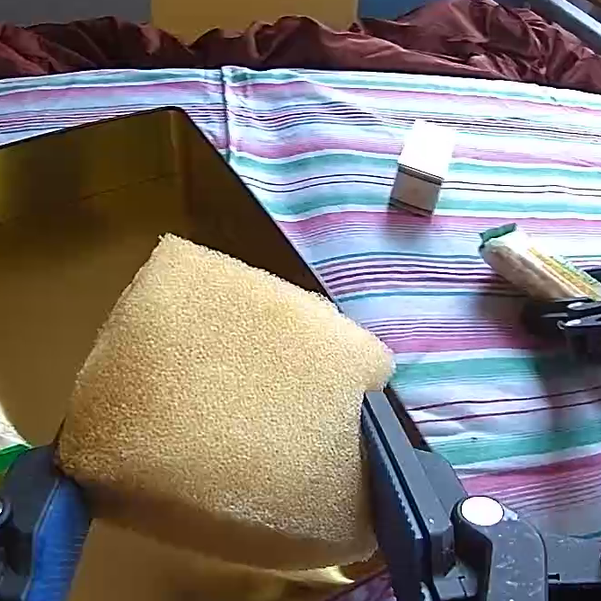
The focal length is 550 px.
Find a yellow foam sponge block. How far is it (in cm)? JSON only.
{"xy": [210, 428], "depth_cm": 9.3}
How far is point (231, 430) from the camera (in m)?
0.09
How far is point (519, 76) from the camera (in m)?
0.65
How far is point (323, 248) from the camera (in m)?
0.32
